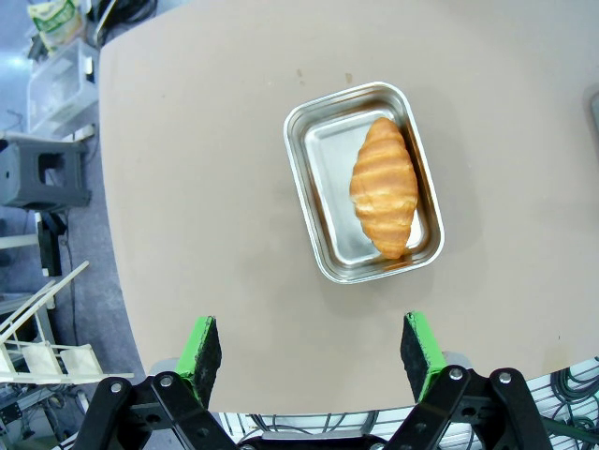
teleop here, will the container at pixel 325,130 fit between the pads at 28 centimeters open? yes
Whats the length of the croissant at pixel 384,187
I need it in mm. ~146 millimeters
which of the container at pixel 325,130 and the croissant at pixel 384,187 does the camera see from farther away the container
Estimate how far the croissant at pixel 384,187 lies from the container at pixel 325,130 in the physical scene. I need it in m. ~0.101 meters
